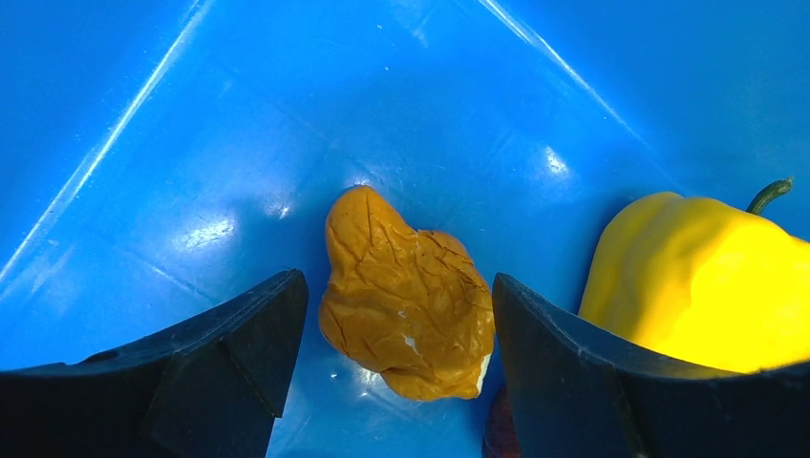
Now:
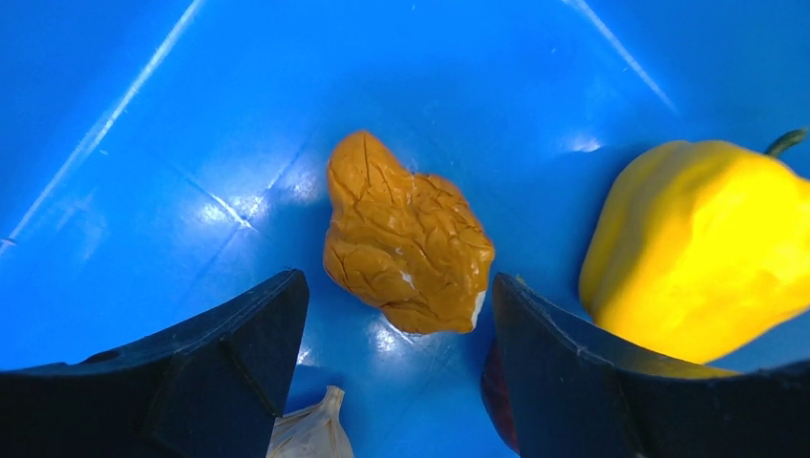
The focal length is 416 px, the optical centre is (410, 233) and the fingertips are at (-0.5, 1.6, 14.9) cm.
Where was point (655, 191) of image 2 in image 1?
[649, 251]
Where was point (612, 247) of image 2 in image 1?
[606, 307]
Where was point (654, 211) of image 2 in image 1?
[650, 273]
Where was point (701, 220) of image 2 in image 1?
[699, 286]
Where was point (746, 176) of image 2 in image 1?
[742, 240]
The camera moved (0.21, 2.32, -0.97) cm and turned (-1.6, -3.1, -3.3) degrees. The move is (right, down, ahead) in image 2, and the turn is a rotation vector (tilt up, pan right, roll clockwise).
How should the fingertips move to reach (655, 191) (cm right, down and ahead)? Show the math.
Match in image 1: (649, 251)
Lens distortion: small
With the camera's turn undone = (649, 251) rotated by (1.6, 3.1, 3.3) degrees = (678, 255)
Shift in y = 255 - 191 = 64 px
Pixels from centre = 255 - 233 = 22 px
Depth = (focal length * move down - pixels from centre * move ahead) / shift = (416 * 2.32 - 22 * (-0.97)) / 64 = (965.12 - (-21.34)) / 64 = 986.46 / 64 = 15.4 cm
Right of the camera = (x - centre x) * depth / focal length = (655 - 410) * 15.4 / 416 = 9.1 cm
Down from the camera = (y - centre y) * depth / focal length = (191 - 233) * 15.4 / 416 = -1.6 cm
From the fingertips = (right, down, depth) - fingertips = (9.1, -1.6, 15.4) - (-0.5, 1.6, 14.9) = (9.6, -3.2, 0.5) cm
Is that point where the fingertips would close? no
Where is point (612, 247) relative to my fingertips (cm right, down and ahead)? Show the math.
Match in image 1: (606, 307)
Lens distortion: small
With the camera's turn undone = (606, 307) rotated by (1.6, 3.1, 3.3) degrees = (629, 309)
Shift in y = 309 - 247 = 62 px
Pixels from centre = 309 - 233 = 76 px
Depth = (focal length * move down - pixels from centre * move ahead) / shift = (416 * 2.32 - 76 * (-0.97)) / 62 = (965.12 - (-73.72)) / 62 = 1038.84 / 62 = 16.8 cm
Right of the camera = (x - centre x) * depth / focal length = (612 - 410) * 16.8 / 416 = 8.2 cm
Down from the camera = (y - centre y) * depth / focal length = (247 - 233) * 16.8 / 416 = 0.6 cm
From the fingertips = (right, down, depth) - fingertips = (8.2, 0.6, 16.8) - (-0.5, 1.6, 14.9) = (8.7, -1.0, 1.9) cm
Is that point where the fingertips would close? no
